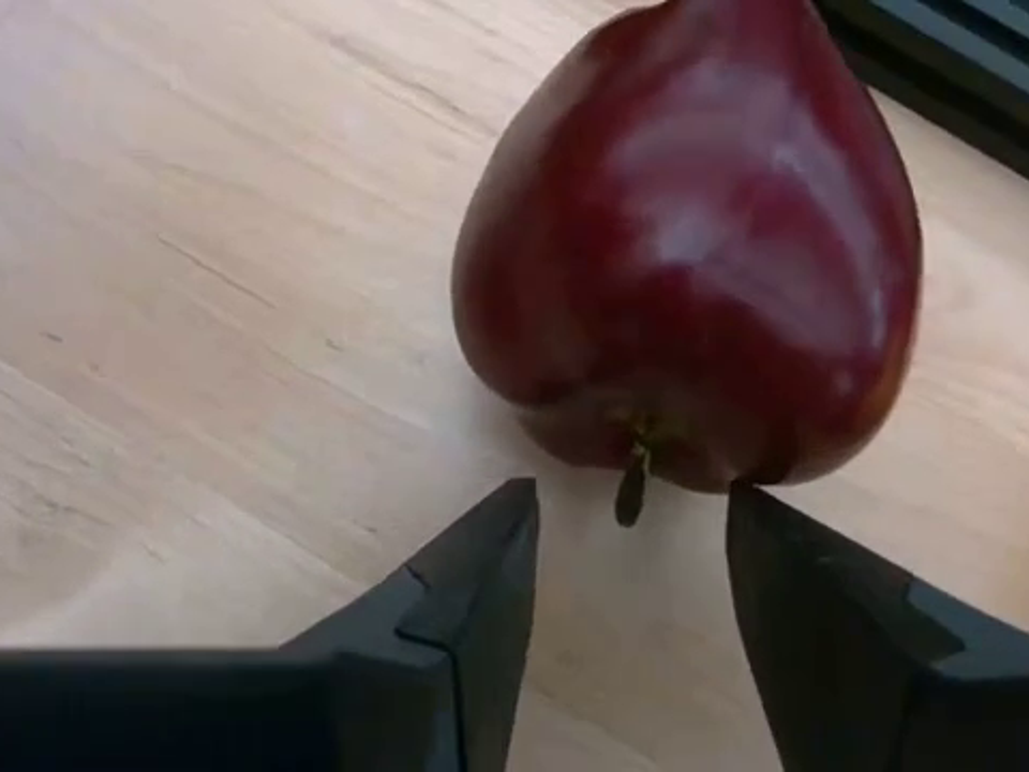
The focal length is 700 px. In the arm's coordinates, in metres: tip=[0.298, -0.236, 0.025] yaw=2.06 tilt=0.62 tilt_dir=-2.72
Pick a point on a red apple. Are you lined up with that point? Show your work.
Red apple: pixel (689, 247)
Where the gripper would land if lowered vertically: (622, 520)
Gap right in the picture ≈ 0.001 m
Gap up in the picture ≈ 0.027 m
Picture right, in the arm's axes = (cos(yaw), sin(yaw)) = (cos(2.06), sin(2.06)) = (-0.470, 0.883)
Picture up, in the arm's axes = (-sin(yaw), cos(yaw)) = (-0.883, -0.470)
Move = gap right × picture right + gap up × picture up = 0.001 × (-0.470, 0.883) + 0.027 × (-0.883, -0.470) = (-0.024, -0.012) m
New position = tip + move = (0.298, -0.236) + (-0.024, -0.012) = (0.274, -0.248) m
Length of the move = √((-0.024)² + (-0.012)²) = 0.027 m
Lined up (within 0.02 m)? 0.027 ≥ 0.02, so no
